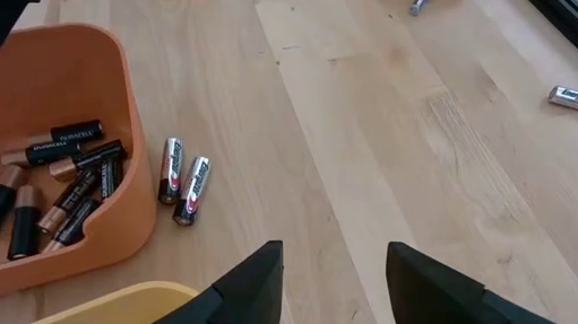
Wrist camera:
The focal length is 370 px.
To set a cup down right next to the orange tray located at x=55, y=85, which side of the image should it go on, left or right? left
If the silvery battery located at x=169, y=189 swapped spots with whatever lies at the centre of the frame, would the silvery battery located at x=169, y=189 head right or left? right
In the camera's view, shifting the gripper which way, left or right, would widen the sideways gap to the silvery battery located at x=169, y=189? right
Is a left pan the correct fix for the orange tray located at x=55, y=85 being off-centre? yes
